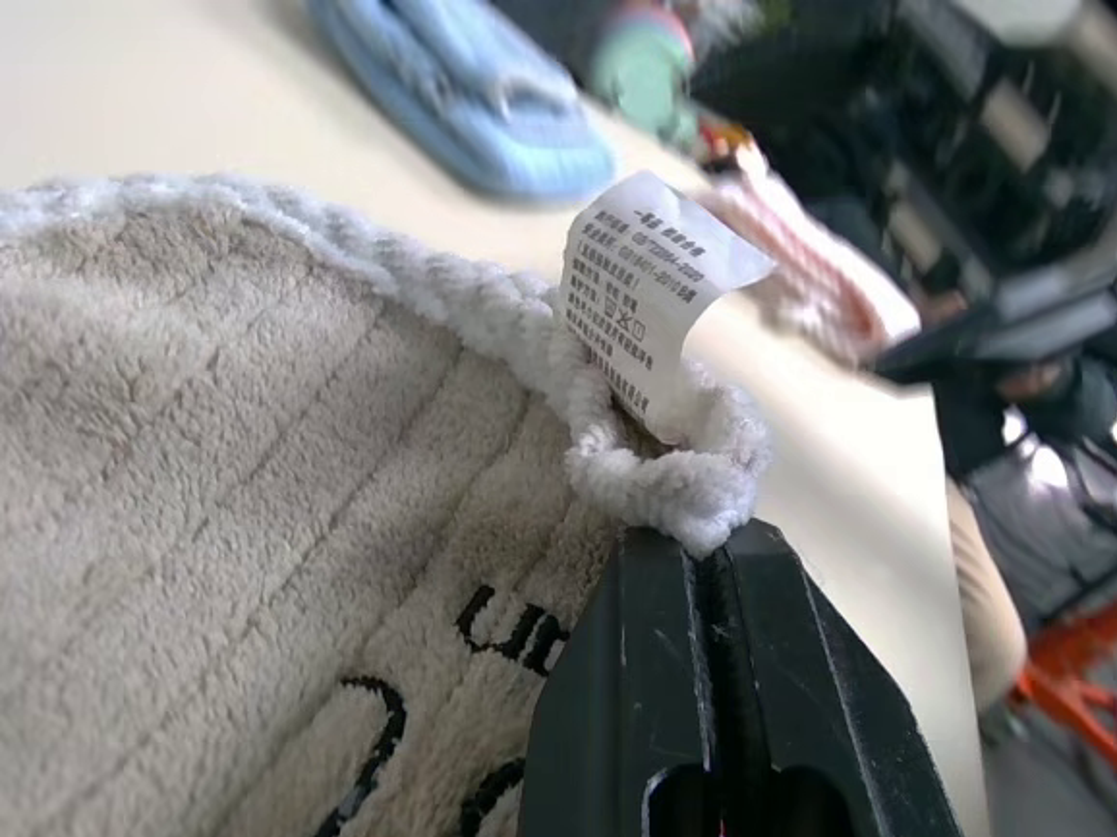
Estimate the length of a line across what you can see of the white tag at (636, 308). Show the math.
Physical span ~ 2.5 cm
Endpoints: (603, 369), (695, 204)
Span in the image = sqrt((695 - 603)**2 + (369 - 204)**2) = 189 px
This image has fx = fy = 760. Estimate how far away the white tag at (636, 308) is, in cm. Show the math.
Distance = focal length * physical span / span in the image = 760 * 2.5 / 189 = 10.1 cm
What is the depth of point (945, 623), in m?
0.308
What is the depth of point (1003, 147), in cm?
17.5
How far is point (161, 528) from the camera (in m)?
0.092
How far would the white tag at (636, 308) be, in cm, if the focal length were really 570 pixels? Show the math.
Distance = focal length * physical span / span in the image = 570 * 2.5 / 189 = 7.5 cm
